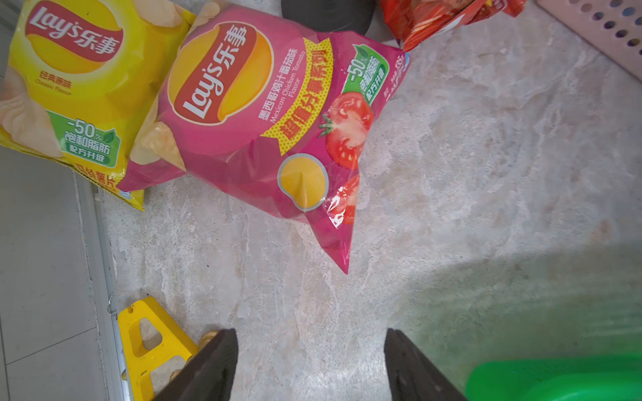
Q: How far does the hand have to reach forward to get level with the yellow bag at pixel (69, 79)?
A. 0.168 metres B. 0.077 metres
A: A
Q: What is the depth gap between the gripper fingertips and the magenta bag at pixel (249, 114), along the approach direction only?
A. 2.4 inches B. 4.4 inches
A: B
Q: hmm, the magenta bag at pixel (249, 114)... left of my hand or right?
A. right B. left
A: B
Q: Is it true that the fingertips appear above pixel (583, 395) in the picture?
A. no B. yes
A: B
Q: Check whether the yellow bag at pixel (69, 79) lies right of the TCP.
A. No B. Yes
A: A
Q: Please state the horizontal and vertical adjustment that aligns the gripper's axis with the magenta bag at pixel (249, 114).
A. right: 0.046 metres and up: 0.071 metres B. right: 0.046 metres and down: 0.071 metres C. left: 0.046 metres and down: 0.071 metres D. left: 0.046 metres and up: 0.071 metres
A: D
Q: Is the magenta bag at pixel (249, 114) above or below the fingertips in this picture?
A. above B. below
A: A
